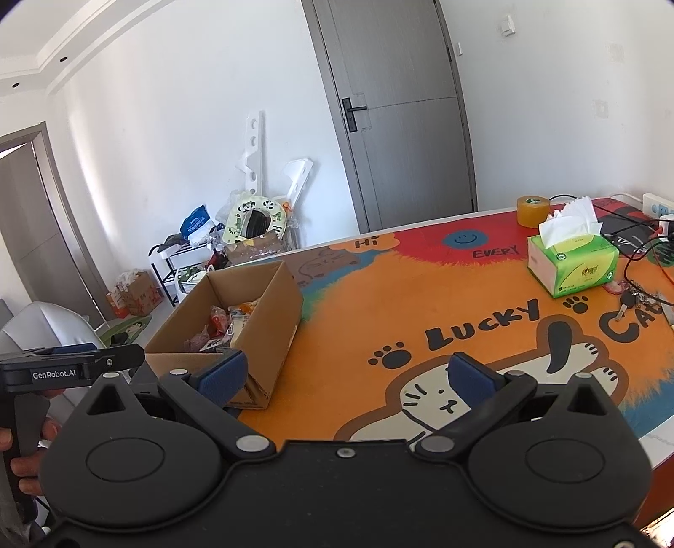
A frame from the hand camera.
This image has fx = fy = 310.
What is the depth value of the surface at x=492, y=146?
149.9 centimeters.

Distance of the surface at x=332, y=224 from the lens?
213.6 centimeters.

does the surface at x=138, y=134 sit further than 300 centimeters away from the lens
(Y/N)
N.

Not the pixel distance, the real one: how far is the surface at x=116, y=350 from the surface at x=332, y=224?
200.0 centimeters.

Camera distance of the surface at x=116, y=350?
18.3 centimeters.

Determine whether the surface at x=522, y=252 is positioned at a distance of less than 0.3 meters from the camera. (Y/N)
N.

